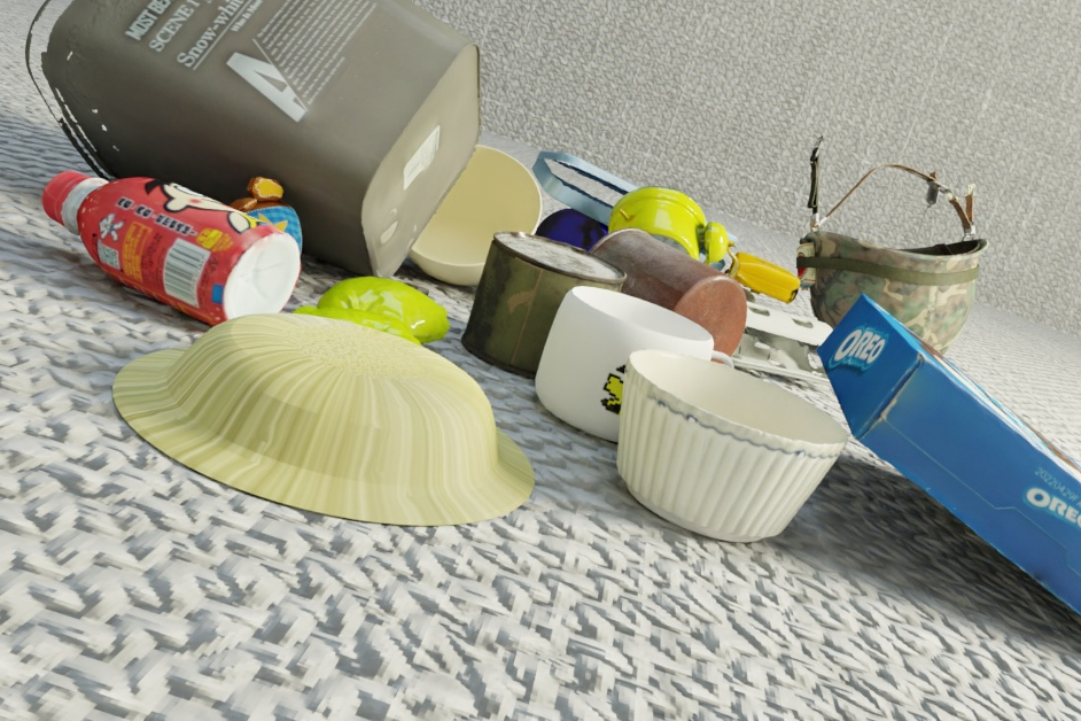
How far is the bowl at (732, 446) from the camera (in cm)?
52.5
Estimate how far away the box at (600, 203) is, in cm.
94.3
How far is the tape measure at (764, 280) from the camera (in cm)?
98.1
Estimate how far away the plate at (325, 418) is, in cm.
47.0
